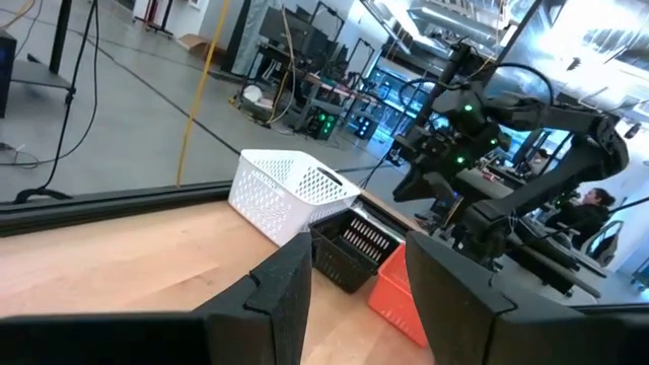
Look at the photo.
Is the surface at x=249, y=122 farther from the camera than the surface at x=530, y=52, or is it the other way around?
the surface at x=249, y=122
Which lies at a shorter distance from the camera: the surface at x=51, y=225 or the surface at x=234, y=198?
the surface at x=51, y=225
Estimate the distance from the camera to the surface at x=259, y=105.
~15.4 ft
Tell me how far into the scene the surface at x=354, y=99 sits, measured from the camera.
~16.9 ft
Tell me how far into the scene the surface at x=356, y=177 sits, measured from the camera.
~13.5 ft
